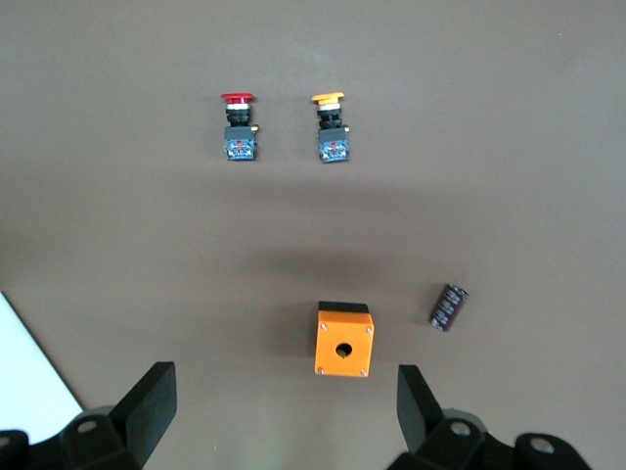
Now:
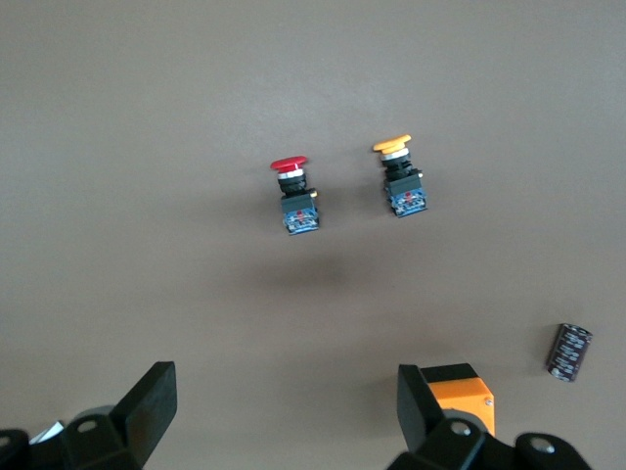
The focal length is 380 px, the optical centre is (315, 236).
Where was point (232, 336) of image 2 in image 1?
[166, 242]
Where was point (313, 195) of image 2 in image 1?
[253, 129]
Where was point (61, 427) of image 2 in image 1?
out of view
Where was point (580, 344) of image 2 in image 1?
[456, 300]
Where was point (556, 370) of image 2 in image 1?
[434, 320]
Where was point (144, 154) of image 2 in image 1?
[113, 64]
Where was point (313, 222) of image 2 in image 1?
[249, 152]
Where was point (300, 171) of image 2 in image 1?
[246, 106]
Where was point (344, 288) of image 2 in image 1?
[270, 218]
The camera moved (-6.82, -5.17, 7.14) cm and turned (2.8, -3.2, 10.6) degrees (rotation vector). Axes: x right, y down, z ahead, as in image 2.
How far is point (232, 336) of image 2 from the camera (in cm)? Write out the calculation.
Same point in image 1: (166, 242)
Lens distortion: small
Corrected for the turn = (166, 242) rotated by (-2.8, 3.2, -10.6) degrees = (195, 285)
Disparity in y = 285 - 336 = -51 px
Pixels from centre = 285 - 236 = 49 px
Depth = (focal length · move down - pixels from centre · move ahead) / disparity = (380 · (-5.17) - 49 · 7.14) / (-51) = (-1964.6 - 349.86) / (-51) = -2314.46 / (-51) = 45.4 cm
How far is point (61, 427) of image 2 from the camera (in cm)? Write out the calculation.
Same point in image 1: out of view, so can't triangulate
Depth by eye ≈ 47.6 cm
